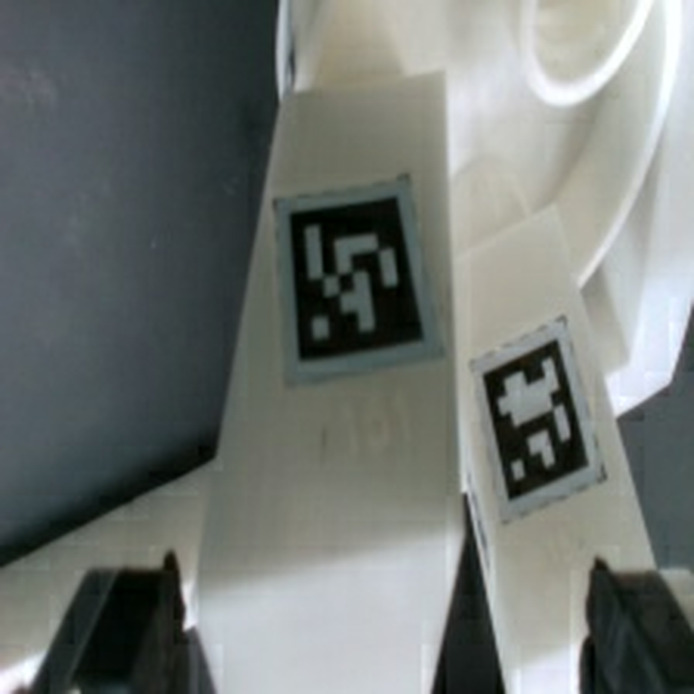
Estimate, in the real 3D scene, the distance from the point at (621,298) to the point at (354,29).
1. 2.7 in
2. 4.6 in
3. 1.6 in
2
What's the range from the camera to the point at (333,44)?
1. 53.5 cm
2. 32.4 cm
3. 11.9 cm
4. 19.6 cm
3
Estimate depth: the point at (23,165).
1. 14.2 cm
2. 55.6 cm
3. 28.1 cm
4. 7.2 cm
1
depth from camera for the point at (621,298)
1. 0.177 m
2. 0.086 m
1
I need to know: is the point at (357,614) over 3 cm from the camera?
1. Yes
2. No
1
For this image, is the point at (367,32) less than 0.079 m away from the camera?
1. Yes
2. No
2
